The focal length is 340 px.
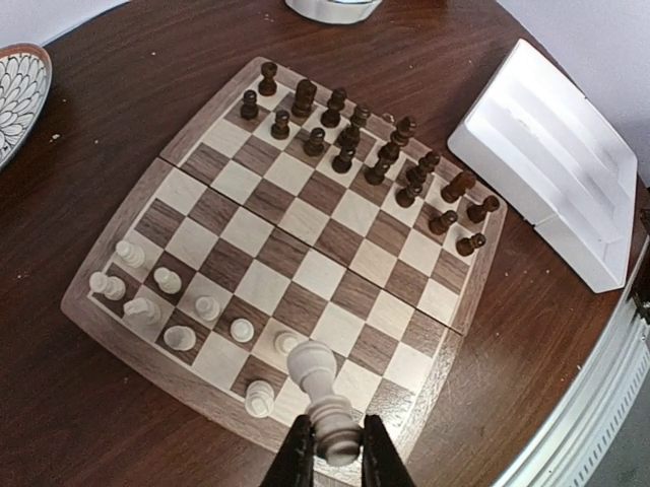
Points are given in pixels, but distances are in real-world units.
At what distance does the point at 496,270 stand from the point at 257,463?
27.5 centimetres

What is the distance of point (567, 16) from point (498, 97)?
34.2cm

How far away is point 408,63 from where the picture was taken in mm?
364

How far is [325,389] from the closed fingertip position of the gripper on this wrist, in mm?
15

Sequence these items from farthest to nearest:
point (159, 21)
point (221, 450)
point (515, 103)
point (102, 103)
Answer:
point (515, 103), point (159, 21), point (102, 103), point (221, 450)

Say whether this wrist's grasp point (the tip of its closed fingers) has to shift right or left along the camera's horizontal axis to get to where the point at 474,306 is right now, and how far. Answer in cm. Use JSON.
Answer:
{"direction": "right", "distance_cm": 11.6}

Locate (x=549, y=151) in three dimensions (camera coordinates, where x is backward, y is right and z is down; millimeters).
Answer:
(-334, 252, -119)

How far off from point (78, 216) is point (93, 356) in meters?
0.120

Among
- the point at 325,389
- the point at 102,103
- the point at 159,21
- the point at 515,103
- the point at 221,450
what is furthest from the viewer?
the point at 515,103

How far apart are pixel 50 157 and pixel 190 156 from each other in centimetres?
16.3

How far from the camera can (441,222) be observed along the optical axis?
26.4 cm

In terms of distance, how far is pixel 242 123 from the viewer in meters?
0.267

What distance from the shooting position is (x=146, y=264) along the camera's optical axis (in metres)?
0.221

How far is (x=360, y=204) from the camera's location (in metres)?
0.269

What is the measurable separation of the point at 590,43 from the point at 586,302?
50.0 centimetres

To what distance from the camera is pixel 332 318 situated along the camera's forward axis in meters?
0.241

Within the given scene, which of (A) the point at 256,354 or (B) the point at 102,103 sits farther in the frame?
(B) the point at 102,103

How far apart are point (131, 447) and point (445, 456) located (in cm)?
26.0

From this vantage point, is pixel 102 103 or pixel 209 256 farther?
pixel 102 103

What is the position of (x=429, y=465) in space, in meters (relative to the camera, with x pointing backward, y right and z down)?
(-0.248, 0.081, 0.182)

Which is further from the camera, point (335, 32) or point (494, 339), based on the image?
point (335, 32)

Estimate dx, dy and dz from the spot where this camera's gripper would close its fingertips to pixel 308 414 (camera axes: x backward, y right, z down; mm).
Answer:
(0, -9, -5)

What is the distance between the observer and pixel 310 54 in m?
0.336

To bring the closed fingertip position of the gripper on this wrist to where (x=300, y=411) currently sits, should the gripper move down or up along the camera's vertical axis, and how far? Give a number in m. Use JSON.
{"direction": "down", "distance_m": 0.056}

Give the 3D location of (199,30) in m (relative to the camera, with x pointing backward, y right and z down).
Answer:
(-0.317, -0.156, -0.258)

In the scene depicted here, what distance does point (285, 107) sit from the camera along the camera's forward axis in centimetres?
28.0

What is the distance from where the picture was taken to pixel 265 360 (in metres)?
0.223
